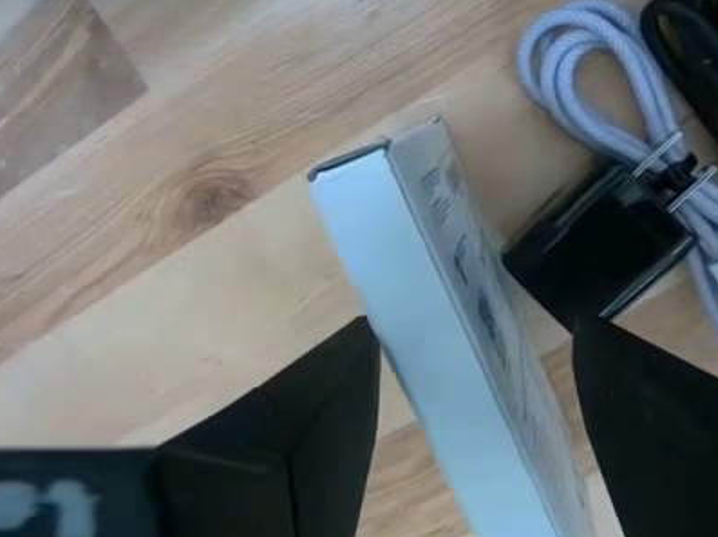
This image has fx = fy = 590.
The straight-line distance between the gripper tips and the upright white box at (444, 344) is 1.7 cm.
